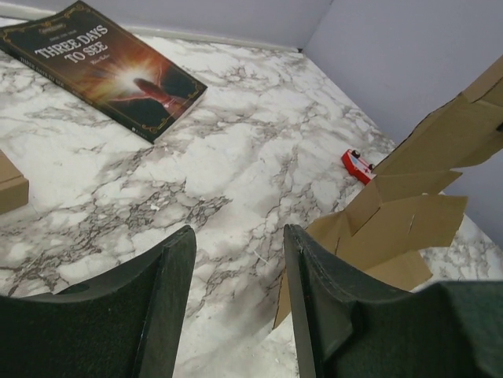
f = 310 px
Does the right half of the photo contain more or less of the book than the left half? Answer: less
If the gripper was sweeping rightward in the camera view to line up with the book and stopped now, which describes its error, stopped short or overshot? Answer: overshot
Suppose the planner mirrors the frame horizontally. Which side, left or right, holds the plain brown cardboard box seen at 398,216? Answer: left
